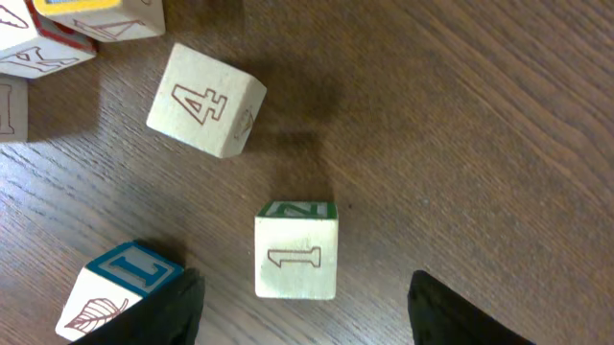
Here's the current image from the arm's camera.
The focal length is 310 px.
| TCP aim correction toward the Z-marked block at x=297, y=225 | Left: 0.002 m and up: 0.009 m |
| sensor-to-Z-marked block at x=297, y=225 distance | 0.109 m |
